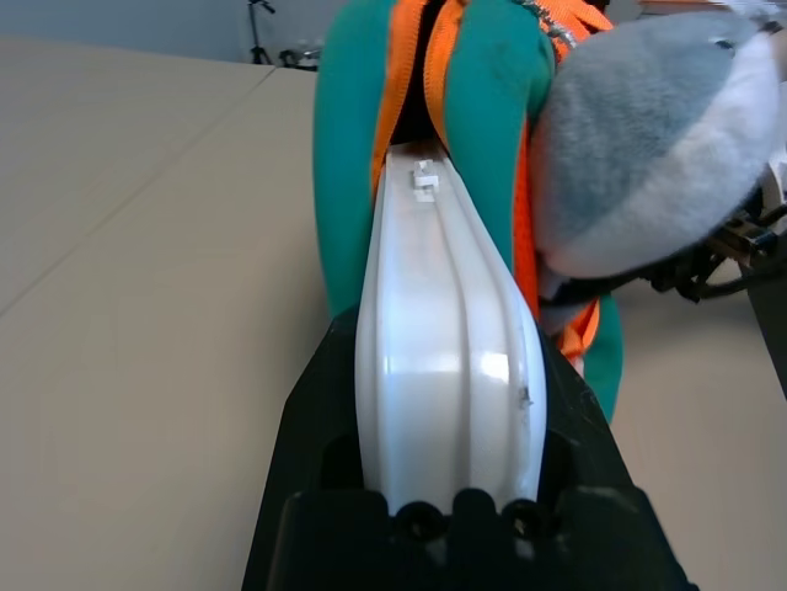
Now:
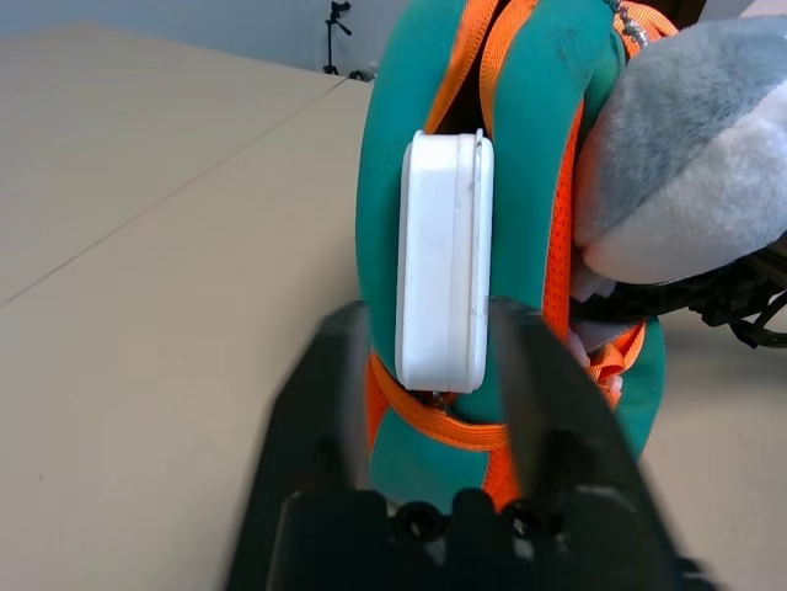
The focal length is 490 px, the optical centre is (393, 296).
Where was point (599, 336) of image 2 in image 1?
[557, 319]
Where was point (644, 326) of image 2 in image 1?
[598, 302]
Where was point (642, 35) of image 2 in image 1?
[568, 35]
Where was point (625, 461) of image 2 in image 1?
on the gripper
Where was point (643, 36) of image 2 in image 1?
[569, 36]
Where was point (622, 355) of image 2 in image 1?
[581, 335]
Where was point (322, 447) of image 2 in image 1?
on the gripper
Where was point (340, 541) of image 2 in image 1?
on the gripper
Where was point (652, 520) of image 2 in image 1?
on the gripper
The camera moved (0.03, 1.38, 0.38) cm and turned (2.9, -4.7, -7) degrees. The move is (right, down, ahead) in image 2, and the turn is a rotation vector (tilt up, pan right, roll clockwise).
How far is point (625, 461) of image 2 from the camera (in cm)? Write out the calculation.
In image 1: it moves with the camera, so can't triangulate
Estimated depth: about 7.3 cm
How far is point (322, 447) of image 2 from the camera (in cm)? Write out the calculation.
In image 1: it moves with the camera, so can't triangulate
Estimated depth: about 7.8 cm
